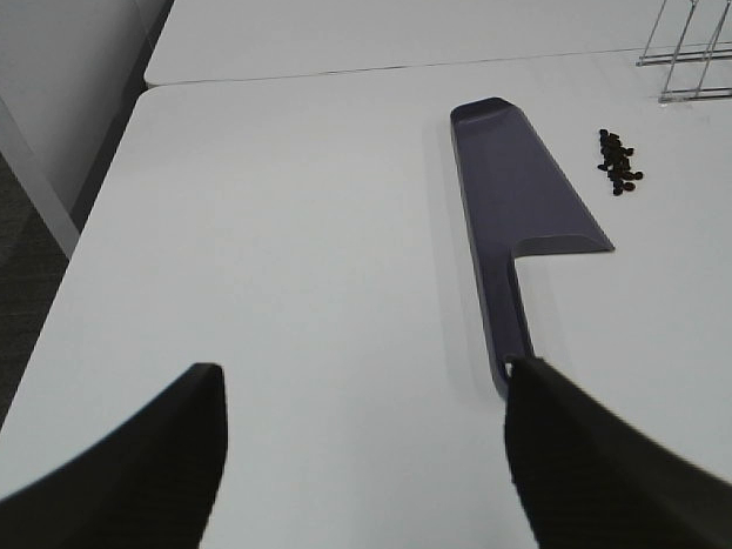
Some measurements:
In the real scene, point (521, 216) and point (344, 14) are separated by 0.417 m, point to point.
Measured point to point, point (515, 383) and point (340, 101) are 0.557 m apart.
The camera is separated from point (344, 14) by 0.754 m.
